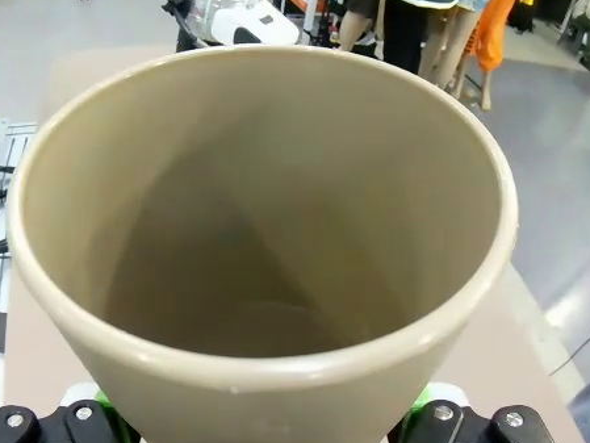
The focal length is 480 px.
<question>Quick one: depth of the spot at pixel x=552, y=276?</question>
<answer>Around 1.89 m.</answer>
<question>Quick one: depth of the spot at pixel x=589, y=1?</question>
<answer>Around 3.70 m.</answer>
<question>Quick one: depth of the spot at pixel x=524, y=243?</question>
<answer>Around 2.02 m.</answer>
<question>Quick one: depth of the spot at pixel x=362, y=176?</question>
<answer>Around 0.12 m.</answer>
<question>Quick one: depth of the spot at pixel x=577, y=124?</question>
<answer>Around 3.06 m.</answer>
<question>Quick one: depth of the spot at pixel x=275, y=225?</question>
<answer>Around 0.14 m.</answer>
